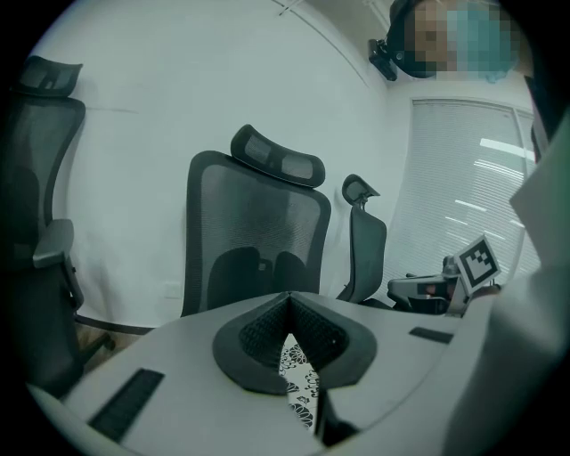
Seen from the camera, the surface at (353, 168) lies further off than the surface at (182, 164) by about 49.6 cm.
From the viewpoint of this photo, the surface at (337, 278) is 115.2 cm away.
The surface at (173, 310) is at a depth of 48.0 cm.
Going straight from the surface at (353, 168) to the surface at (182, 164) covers 100.0 cm.
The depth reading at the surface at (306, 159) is 49.5 cm.
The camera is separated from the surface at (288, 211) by 44.5 cm.
